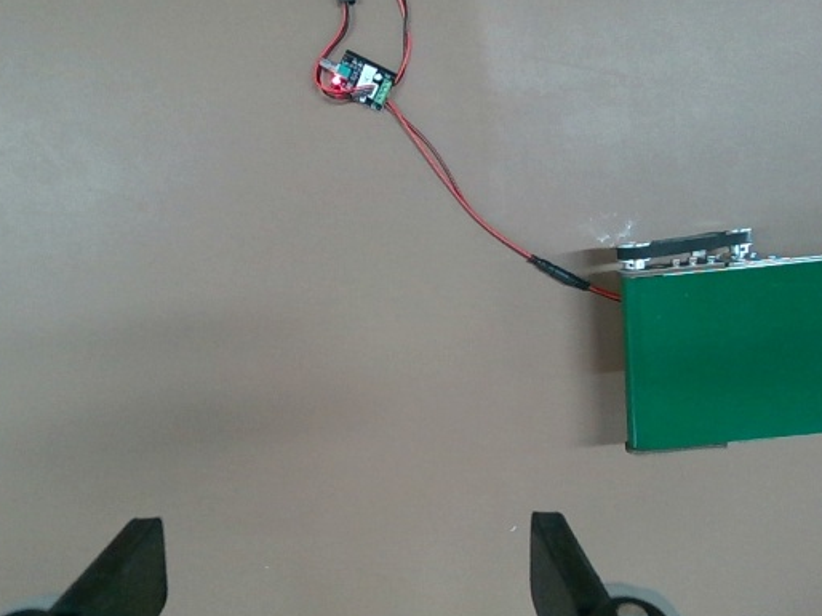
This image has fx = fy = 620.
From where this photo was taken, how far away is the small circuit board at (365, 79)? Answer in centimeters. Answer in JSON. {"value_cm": 53.3}
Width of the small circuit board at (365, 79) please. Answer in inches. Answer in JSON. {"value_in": 1.4}
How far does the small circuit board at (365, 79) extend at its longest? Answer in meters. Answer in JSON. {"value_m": 0.052}
